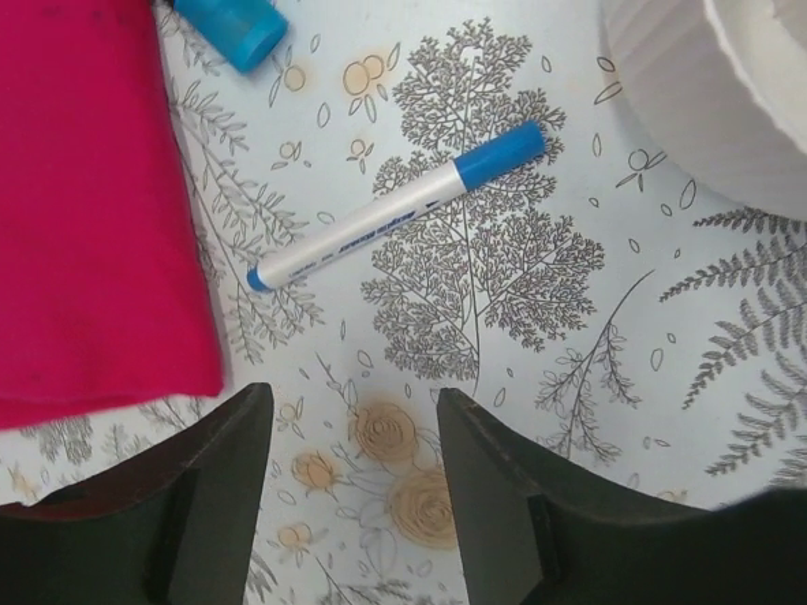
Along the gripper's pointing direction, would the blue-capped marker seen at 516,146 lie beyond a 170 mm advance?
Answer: no
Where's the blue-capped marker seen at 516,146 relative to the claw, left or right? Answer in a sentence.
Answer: The side of the gripper that the blue-capped marker seen at 516,146 is on is the right.
